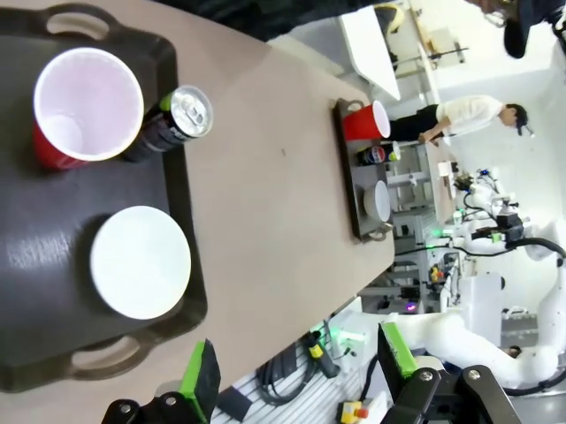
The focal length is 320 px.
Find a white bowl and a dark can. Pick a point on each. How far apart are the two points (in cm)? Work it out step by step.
White bowl: at (376, 196), depth ≈ 83.9 cm
Dark can: at (181, 118), depth ≈ 27.4 cm
Difference in the image plane ≈ 34.6 cm
Depth difference = 83.9 - 27.4 = 56.5 cm
Straight-line distance = √(difference in the image plane² + depth difference²) = √(34.6² + 56.5²) = 66.3 cm
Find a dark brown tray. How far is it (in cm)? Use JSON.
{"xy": [56, 317], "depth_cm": 25.5}
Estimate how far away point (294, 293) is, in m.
0.592
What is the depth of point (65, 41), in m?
0.274
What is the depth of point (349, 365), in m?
0.959
